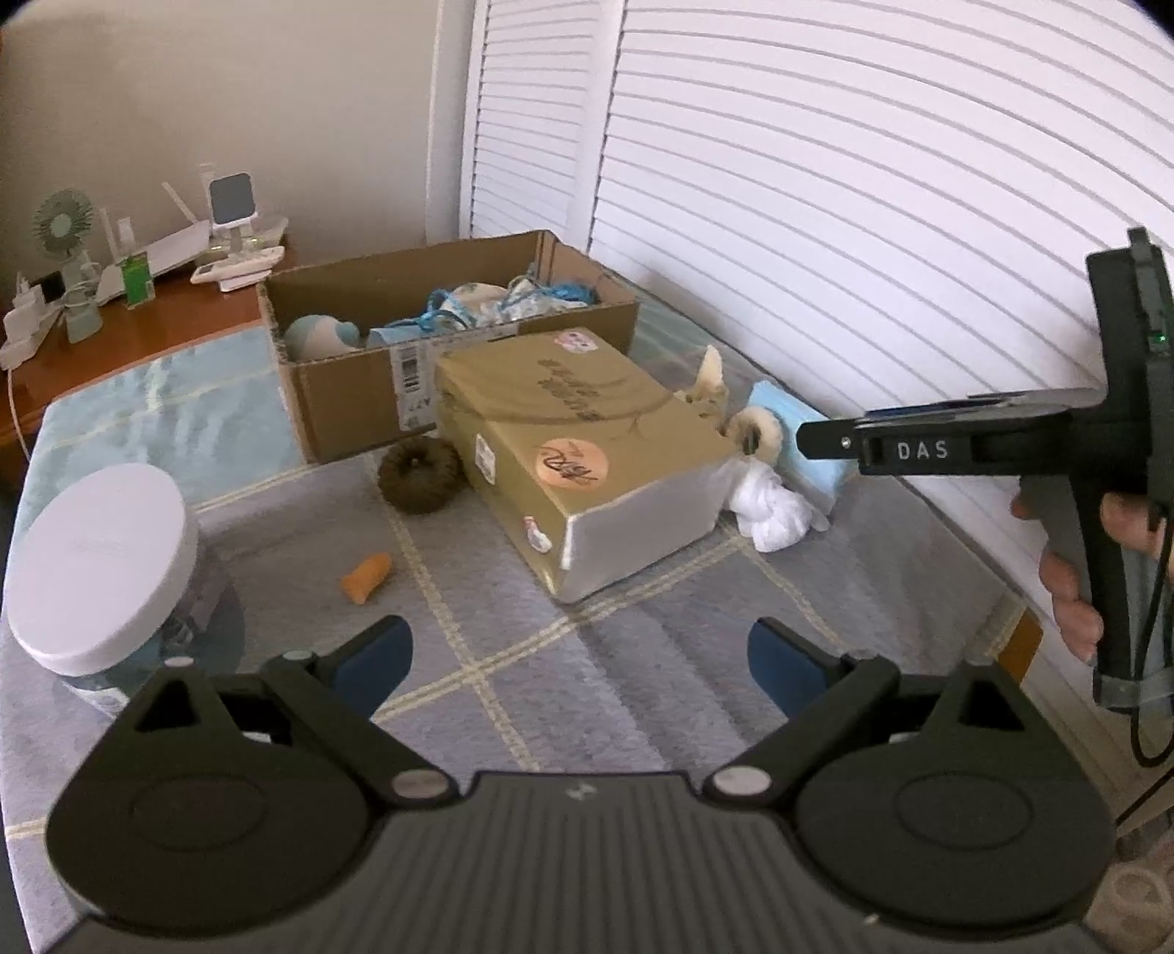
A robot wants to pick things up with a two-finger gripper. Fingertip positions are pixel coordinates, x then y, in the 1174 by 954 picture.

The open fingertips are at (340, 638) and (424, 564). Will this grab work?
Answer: No

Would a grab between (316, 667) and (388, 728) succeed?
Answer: No

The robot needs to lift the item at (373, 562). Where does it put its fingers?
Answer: [[347, 561], [396, 602]]

